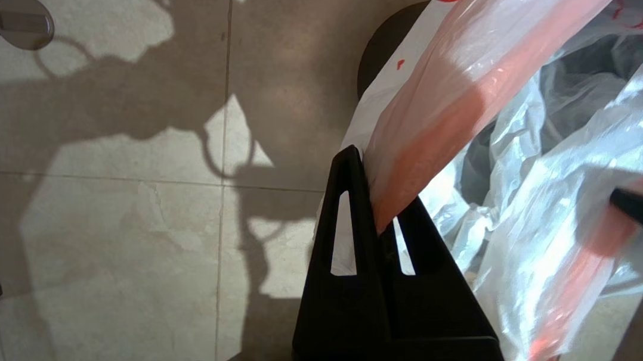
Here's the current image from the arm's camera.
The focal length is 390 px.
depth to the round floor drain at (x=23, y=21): 44 centimeters
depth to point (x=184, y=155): 52 centimeters
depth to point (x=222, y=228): 57 centimeters
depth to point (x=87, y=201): 53 centimeters
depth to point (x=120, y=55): 47 centimeters
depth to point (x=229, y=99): 51 centimeters
